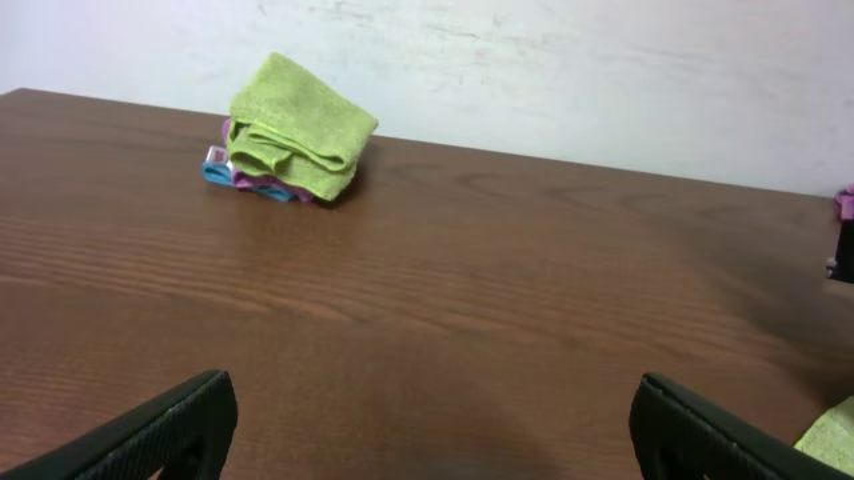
Question: If I'm looking through this camera, how far away is the cloth at <833, 440> (m)?
Answer: 0.291 m

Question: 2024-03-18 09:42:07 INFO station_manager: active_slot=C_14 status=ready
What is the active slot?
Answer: C_14

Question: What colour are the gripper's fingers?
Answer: Black

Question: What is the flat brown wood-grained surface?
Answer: A table top

Question: What is the lateral distance, with direction, from the gripper tips to the cloth at <833, 440> (m)?
Answer: right 0.273 m

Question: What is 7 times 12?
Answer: 84

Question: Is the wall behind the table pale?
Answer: Yes, the wall is a pale, whitish colour.

